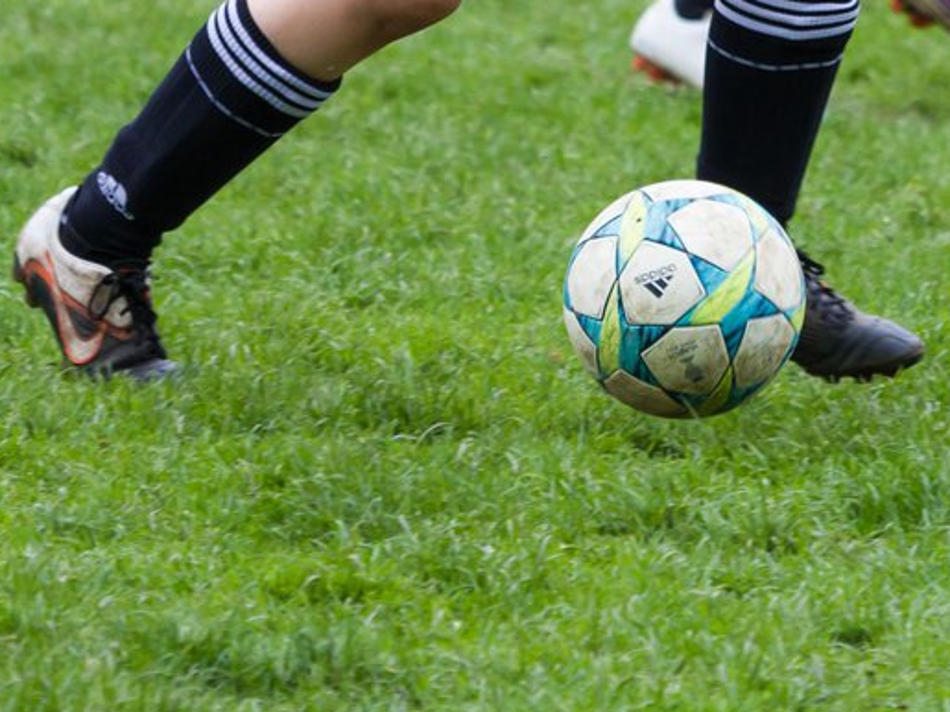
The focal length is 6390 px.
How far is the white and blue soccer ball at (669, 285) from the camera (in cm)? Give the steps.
Endpoints: (562, 299), (806, 299)
Physical span ≈ 28.2 cm
Span in pixels = 806 - 562 = 244 px
Distance = focal length · physical span / span in pixels = 6390 · 28.2 / 244 = 738.5 cm
